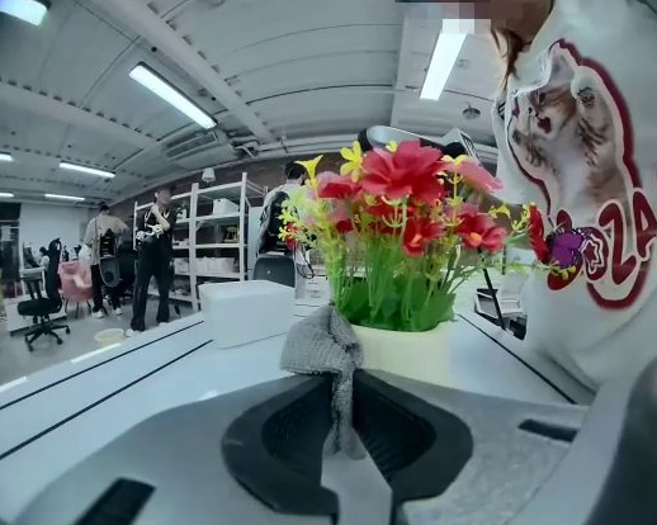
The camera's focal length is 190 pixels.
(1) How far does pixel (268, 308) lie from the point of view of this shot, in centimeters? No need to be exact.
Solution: 25 cm
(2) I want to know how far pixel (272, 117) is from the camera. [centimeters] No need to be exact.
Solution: 247 cm
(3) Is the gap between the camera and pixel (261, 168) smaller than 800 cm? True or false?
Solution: True
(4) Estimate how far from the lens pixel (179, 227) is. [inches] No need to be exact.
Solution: 120 in
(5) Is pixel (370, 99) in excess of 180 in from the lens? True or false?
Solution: False
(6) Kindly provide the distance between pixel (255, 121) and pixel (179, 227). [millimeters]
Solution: 2273 mm
